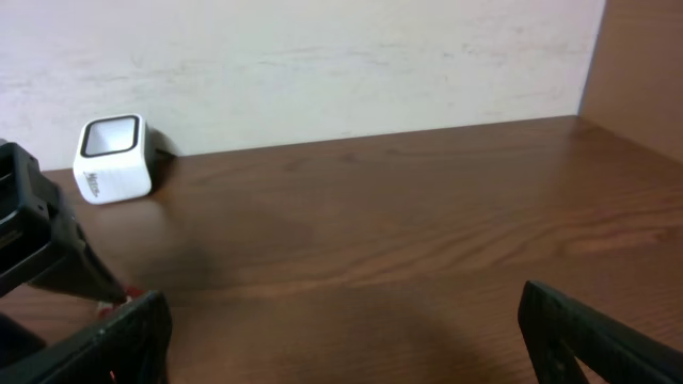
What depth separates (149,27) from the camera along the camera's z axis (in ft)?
1.607

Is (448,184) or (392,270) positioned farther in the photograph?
(448,184)

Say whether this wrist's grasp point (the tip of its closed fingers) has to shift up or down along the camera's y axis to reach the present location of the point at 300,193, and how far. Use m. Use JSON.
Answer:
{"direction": "up", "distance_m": 0.031}

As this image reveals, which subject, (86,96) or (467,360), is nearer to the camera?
(467,360)

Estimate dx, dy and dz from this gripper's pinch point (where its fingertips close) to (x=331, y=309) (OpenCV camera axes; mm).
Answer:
(-6, 66, 197)

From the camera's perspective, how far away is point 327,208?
0.421 m

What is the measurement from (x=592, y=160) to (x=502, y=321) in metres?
0.338

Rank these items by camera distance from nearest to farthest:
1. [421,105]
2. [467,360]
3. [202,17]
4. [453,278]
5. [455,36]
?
1. [467,360]
2. [453,278]
3. [202,17]
4. [455,36]
5. [421,105]

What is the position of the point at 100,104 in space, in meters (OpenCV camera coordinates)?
(-0.372, -0.136, 0.537)

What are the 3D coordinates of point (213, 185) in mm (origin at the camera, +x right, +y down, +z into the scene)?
(-176, -8, 490)

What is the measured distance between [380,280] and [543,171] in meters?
0.297

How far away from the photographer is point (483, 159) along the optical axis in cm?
50.1

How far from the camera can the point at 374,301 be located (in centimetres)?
29.6

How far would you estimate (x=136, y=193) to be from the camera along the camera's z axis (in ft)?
1.543

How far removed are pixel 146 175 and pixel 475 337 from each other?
0.435m

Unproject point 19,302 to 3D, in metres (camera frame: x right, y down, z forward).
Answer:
(-0.301, 0.106, 0.324)

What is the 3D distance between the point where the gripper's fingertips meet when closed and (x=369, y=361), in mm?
181

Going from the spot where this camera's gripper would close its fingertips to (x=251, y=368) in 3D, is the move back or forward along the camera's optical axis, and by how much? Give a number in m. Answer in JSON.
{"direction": "forward", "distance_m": 0.158}

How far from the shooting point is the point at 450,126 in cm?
61.1

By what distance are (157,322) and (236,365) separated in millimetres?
196

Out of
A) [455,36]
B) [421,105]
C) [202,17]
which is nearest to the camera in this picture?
[202,17]

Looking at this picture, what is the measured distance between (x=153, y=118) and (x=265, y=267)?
365 mm

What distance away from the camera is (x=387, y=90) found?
22.37 inches

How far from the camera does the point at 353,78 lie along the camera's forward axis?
0.554 m

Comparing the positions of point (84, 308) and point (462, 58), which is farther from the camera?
point (462, 58)

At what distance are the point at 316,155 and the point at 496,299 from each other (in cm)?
34.3

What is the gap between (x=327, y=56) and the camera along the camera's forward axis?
53.3cm
